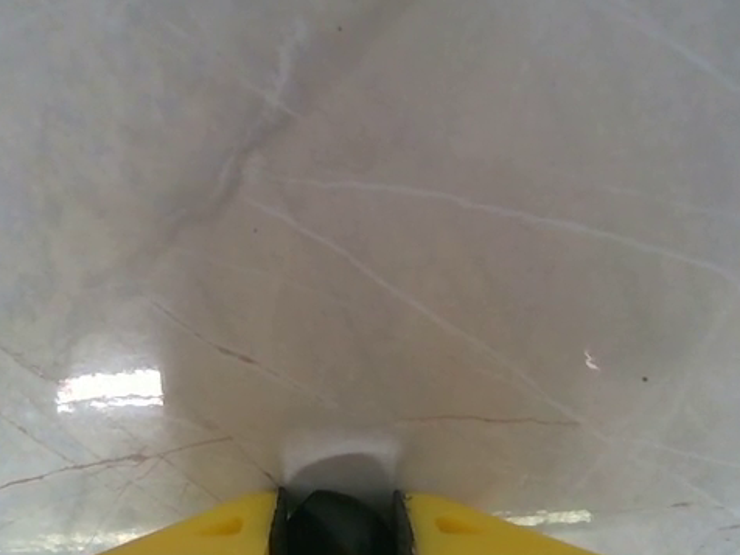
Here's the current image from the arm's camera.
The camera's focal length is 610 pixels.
**Question:** Judge whether pixel [639, 123] lies more than 9.2 centimeters away from the camera. Answer yes or no.
**Answer:** No.

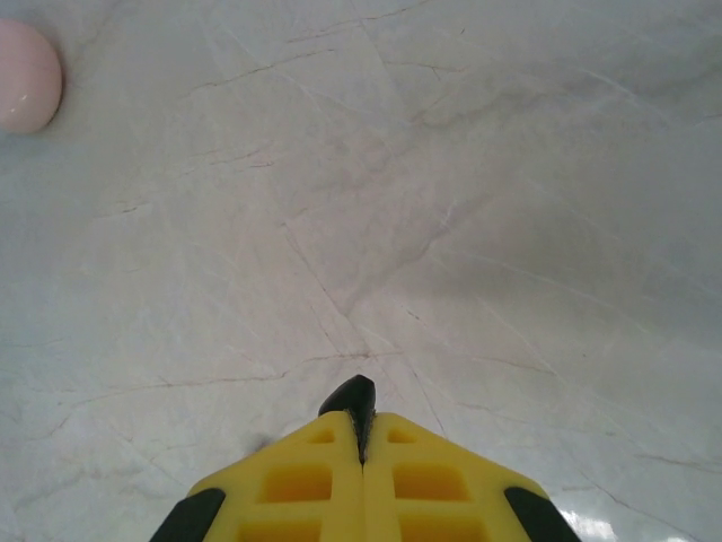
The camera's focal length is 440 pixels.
**Question:** Judge whether pixel [575, 420] lies more than 6 centimeters away from the camera. Answer yes or no.
**Answer:** Yes.

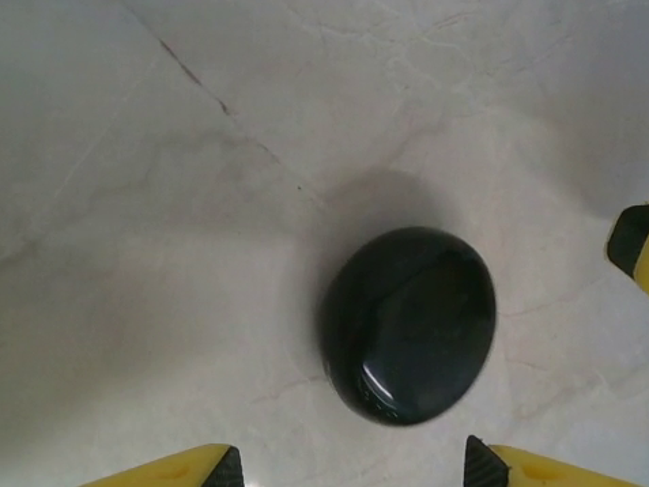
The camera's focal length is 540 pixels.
**Question:** Judge whether pixel [65, 67] lies more than 4 centimeters away from the camera. Answer yes or no.
**Answer:** Yes.

